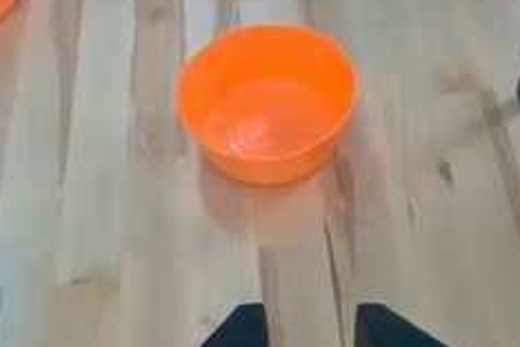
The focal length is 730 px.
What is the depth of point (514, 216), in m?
0.455
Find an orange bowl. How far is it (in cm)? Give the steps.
Location: (270, 78)
Opposite edges: (178, 104), (352, 104)
Span in pixels = 352 − 178 = 174 px
True span ≈ 11.6 cm
Depth = focal length × true span / span in pixels = 730 × 11.6 / 174 = 48.7 cm
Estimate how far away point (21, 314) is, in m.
0.449
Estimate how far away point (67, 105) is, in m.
0.541
